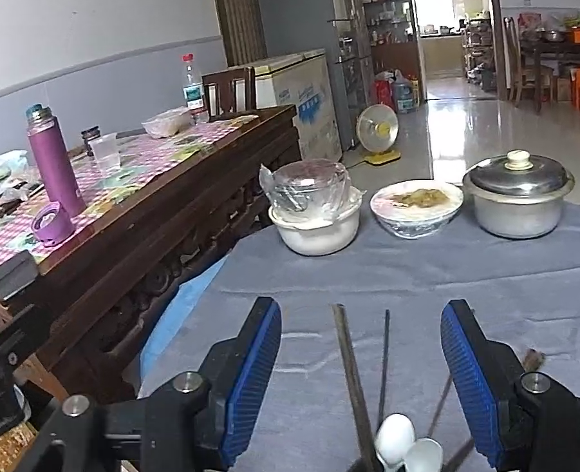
How far apart, point to point, are the spot at (534, 233) and the spot at (123, 219) in mm? Number only.
712
How far is the spot at (115, 33) from the spot at (73, 213) in mm? Number only.
1505
Say how far the spot at (405, 242) is from the spot at (459, 158). Give it in mm. Number only.
2264
Is the spot at (405, 242) nearer to the camera than the spot at (115, 33), or the other way round?
spot at (405, 242)
